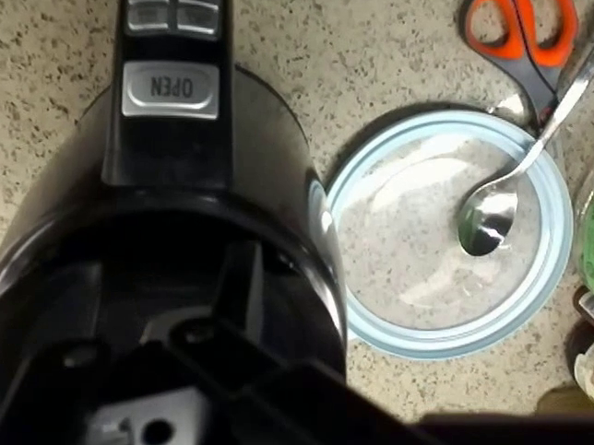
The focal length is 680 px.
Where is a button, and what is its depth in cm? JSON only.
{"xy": [172, 87], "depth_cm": 21.5}
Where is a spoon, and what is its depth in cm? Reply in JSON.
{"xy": [487, 209], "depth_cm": 47.0}
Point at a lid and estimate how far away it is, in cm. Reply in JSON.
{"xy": [438, 301], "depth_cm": 50.7}
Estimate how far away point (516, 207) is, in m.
0.49
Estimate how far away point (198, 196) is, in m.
0.21
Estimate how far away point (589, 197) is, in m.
0.49
